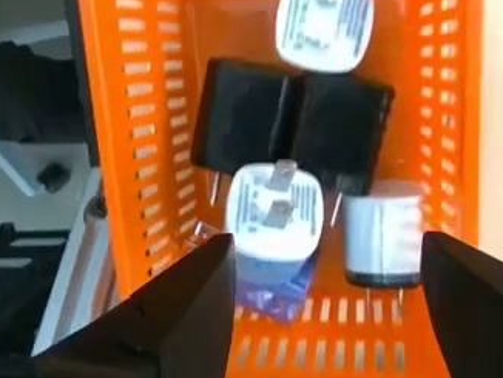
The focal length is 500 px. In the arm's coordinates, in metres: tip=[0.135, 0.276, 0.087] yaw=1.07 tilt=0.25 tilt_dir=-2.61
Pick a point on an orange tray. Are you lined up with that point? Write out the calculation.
Orange tray: at (451, 71)
Spot straight below the gripper: (366, 179)
Error right in the image ≈ 0.024 m
Error up in the image ≈ 0.037 m
Image right, in the arm's axes = (cos(yaw), sin(yaw)) = (cos(1.07), sin(1.07)) = (0.480, 0.877)
Image up, in the arm's axes = (-sin(yaw), cos(yaw)) = (-0.877, 0.480)
Move = error right × image right + error up × image up = 0.024 × (0.480, 0.877) + 0.037 × (-0.877, 0.480) = (-0.021, 0.039) m
Target = tip + move = (0.135, 0.276) + (-0.021, 0.039) = (0.114, 0.315) m
Distance to move = √((-0.021)² + 0.039²) = 0.044 m
Lined up (within 0.02 m)? 0.044 ≥ 0.02, so no
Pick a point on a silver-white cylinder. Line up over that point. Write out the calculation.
Silver-white cylinder: at (383, 235)
Spot straight below the gripper: (366, 179)
Error right in the image ≈ 0.007 m
Error up in the image ≈ -0.020 m
Image right, in the arm's axes = (cos(yaw), sin(yaw)) = (cos(1.07), sin(1.07)) = (0.480, 0.877)
Image up, in the arm's axes = (-sin(yaw), cos(yaw)) = (-0.877, 0.480)
Move = error right × image right + error up × image up = 0.007 × (0.480, 0.877) + (-0.020) × (-0.877, 0.480) = (0.021, -0.003) m
Target = tip + move = (0.135, 0.276) + (0.021, -0.003) = (0.156, 0.273) m
Distance to move = √(0.021² + (-0.003)²) = 0.021 m
Lined up to begin with (within 0.02 m)? 0.021 ≥ 0.02, so no
